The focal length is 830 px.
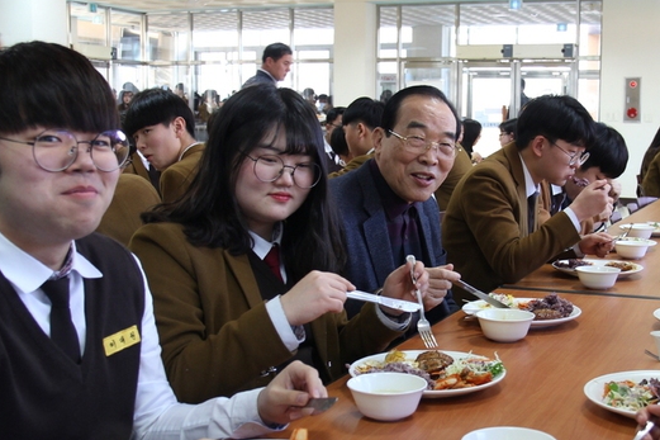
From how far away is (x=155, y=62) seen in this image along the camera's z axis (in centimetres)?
1645

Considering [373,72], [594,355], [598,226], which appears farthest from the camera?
[373,72]

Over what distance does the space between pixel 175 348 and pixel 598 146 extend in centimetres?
299

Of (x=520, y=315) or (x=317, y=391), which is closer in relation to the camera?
(x=317, y=391)

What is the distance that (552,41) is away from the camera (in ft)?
44.6

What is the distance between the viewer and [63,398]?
137 cm

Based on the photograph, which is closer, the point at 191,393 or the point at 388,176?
the point at 191,393

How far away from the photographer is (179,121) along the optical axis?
473 cm

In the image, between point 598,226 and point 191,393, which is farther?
point 598,226

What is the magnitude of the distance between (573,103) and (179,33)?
14.0 meters

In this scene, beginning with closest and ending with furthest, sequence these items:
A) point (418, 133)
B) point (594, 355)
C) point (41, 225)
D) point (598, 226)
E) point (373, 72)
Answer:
point (41, 225) → point (594, 355) → point (418, 133) → point (598, 226) → point (373, 72)

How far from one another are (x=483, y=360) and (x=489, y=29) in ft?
42.4

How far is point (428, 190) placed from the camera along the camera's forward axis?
2795 mm

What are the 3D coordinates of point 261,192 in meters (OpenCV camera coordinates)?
(-0.16, -0.07, 2.05)

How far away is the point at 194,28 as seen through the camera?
53.5 ft

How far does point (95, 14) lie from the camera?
15.7 metres

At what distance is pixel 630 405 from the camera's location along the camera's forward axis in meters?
1.55

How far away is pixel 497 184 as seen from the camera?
322 centimetres

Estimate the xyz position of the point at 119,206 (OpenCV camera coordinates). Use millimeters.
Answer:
(-746, -49, 3086)

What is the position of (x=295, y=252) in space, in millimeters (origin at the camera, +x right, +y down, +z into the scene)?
(-86, 86, 2178)

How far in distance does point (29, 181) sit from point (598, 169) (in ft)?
11.9

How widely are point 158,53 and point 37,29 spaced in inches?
330

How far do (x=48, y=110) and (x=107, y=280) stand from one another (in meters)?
0.32
